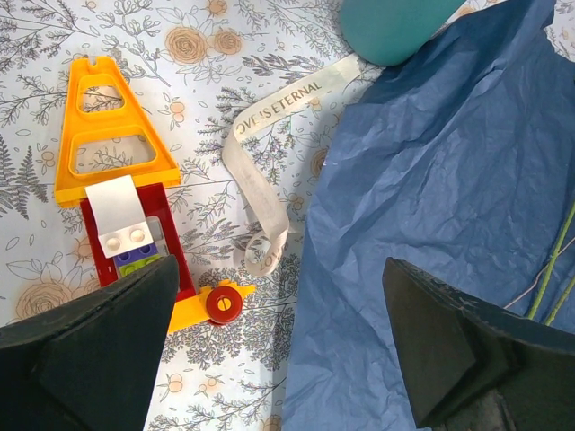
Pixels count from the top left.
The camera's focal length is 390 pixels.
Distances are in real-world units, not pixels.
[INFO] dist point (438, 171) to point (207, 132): 240 mm
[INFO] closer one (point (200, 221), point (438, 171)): point (200, 221)
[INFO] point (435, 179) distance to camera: 404 mm
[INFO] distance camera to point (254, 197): 362 mm
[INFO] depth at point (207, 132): 363 mm
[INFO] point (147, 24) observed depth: 365 mm
